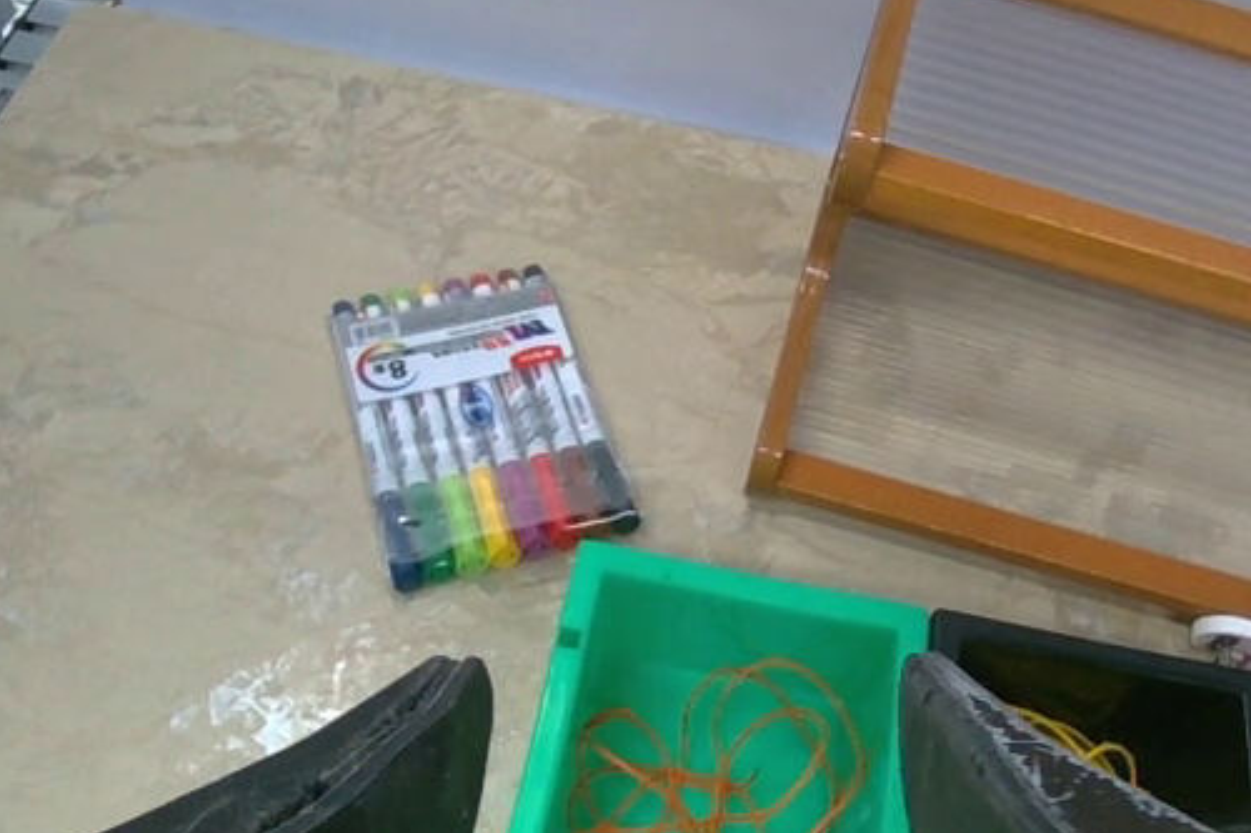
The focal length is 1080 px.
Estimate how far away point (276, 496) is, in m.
0.434
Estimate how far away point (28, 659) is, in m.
0.390
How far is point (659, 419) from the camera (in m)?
0.478
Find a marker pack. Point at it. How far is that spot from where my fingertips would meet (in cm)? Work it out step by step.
Where the fingertips would meet: pixel (689, 680), depth: about 14.8 cm
Marker pack: pixel (491, 464), depth: about 44.2 cm
Forward = object depth - fingertip depth = 44.2 - 14.8 = 29.4 cm
Right of the fingertips: about -9.7 cm
Down from the fingertips: about -3.9 cm
Total distance = sqrt(forward^2 + right^2 + down^2) = sqrt(29.4^2 + (-9.7)^2 + (-3.9)^2) = 31.2 cm
